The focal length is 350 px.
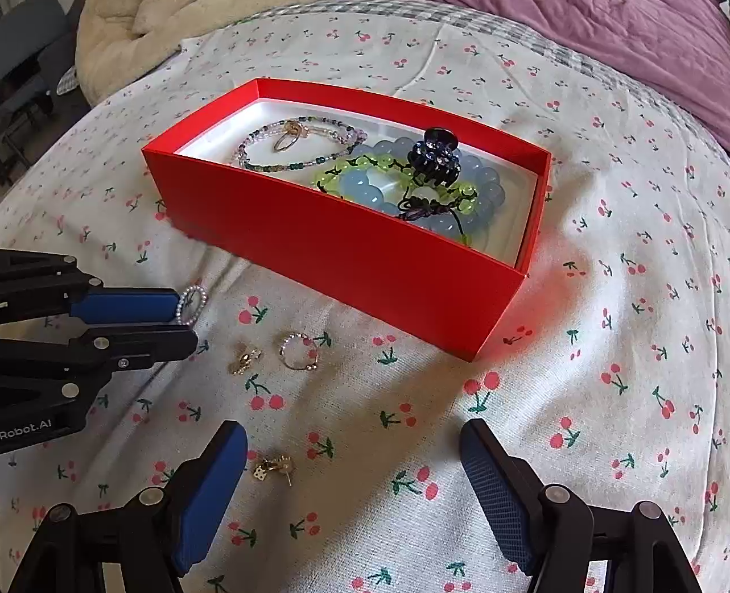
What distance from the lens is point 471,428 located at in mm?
103

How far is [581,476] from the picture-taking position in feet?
0.349

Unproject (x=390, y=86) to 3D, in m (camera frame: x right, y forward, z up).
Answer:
(0.023, 0.270, 0.187)

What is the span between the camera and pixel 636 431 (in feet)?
0.374

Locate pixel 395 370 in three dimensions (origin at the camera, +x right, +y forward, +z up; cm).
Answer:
(1.2, 13.6, -2.9)

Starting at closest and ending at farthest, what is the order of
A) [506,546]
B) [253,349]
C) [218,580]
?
[506,546] → [218,580] → [253,349]

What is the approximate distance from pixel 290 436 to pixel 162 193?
0.139m

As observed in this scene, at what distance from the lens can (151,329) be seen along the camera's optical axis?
127mm

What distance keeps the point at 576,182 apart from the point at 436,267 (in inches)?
6.23

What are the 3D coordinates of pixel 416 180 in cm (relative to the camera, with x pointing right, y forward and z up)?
(2.2, 14.4, 5.0)

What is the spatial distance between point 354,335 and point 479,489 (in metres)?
0.079

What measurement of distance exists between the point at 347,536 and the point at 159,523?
0.063 meters

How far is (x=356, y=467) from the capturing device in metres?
0.115

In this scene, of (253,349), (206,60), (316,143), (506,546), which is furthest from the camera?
(206,60)

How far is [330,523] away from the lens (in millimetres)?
100

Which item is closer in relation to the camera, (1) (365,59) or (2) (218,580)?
(2) (218,580)

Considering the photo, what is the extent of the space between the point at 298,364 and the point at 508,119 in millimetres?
251

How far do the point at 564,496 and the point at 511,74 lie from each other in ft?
1.157

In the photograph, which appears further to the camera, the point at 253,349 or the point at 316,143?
the point at 316,143

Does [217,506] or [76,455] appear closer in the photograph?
[217,506]

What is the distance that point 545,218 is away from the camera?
184 mm

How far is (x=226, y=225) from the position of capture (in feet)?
0.499

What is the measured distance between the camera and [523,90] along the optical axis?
27.2 centimetres
